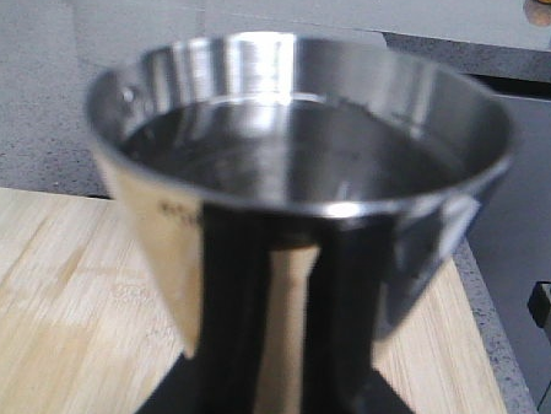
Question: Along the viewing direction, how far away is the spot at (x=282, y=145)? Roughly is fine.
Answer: 4 in

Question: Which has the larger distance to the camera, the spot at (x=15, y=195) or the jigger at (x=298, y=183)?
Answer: the spot at (x=15, y=195)

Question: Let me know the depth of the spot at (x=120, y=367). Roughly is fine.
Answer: 9 in

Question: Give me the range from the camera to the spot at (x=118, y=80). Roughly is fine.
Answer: 3 in

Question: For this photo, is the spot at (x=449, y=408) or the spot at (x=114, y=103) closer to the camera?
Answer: the spot at (x=114, y=103)

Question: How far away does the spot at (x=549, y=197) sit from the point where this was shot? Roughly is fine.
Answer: 32 in

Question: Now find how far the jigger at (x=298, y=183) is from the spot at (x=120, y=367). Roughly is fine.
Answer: 6 in

